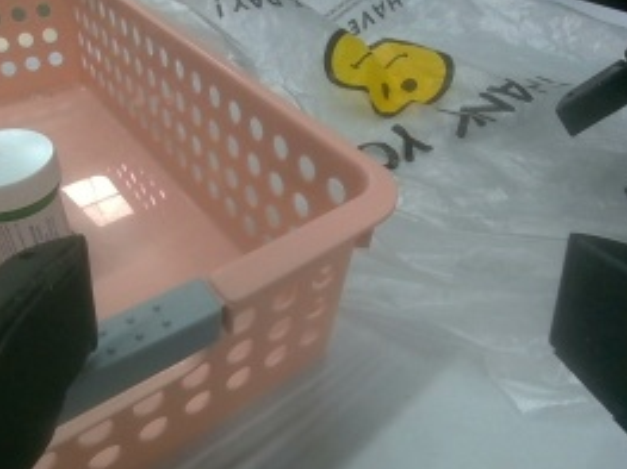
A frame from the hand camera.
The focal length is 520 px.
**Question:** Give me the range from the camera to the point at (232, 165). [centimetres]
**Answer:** 21.6 centimetres

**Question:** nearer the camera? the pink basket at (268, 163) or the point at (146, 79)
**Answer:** the pink basket at (268, 163)

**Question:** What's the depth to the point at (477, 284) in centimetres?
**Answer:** 24.1 centimetres

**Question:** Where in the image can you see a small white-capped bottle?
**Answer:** (3, 194)

